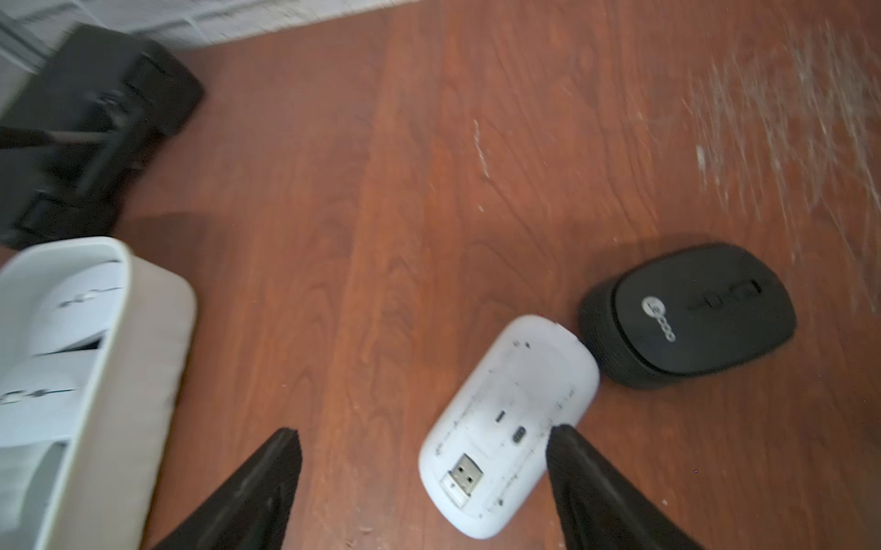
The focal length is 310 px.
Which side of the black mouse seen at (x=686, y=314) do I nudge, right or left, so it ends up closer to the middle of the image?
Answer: Right
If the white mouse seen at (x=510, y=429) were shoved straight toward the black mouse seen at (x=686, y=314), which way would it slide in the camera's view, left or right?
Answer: Right
